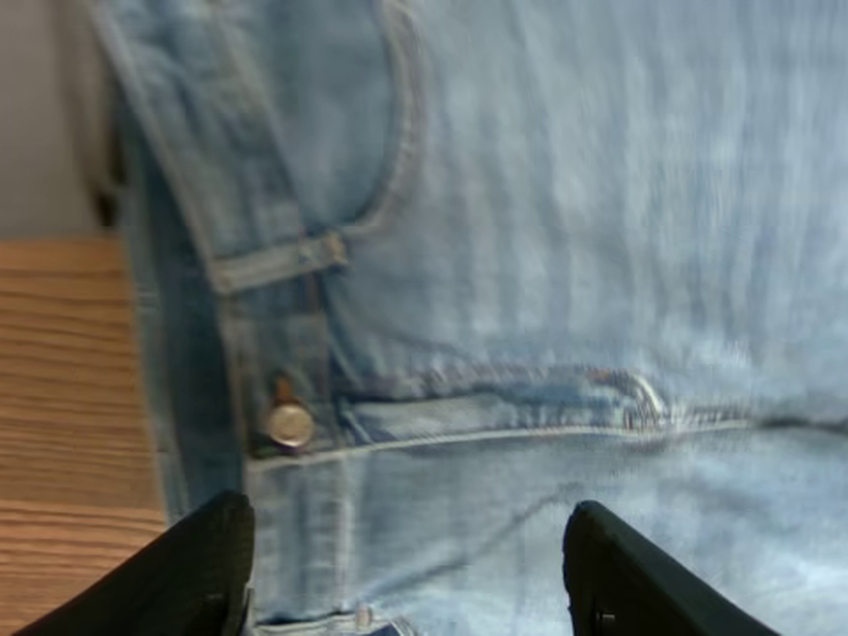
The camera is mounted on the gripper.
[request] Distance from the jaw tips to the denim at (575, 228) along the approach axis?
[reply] Approx. 17.6 cm
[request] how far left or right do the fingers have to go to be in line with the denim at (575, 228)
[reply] 7.1 cm to the right
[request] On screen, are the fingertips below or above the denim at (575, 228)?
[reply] Below
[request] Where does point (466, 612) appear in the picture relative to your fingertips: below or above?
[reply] Below
